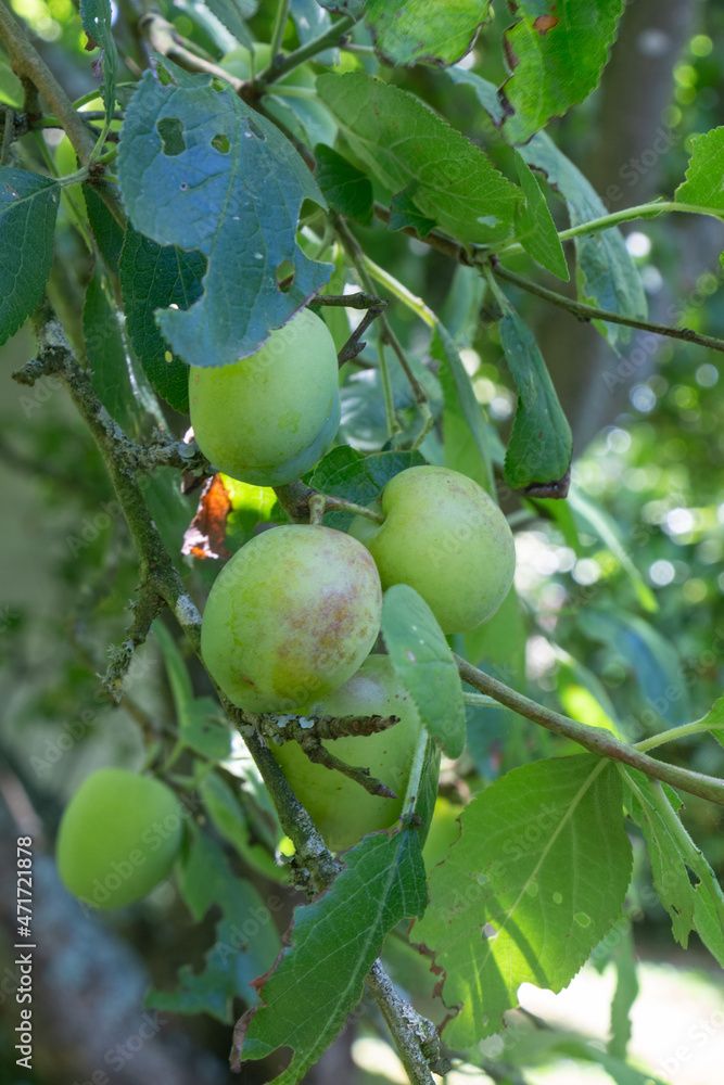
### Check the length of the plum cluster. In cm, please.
10.8 centimetres

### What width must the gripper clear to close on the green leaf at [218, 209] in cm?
3.8 centimetres

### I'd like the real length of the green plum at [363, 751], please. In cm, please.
4.4 centimetres

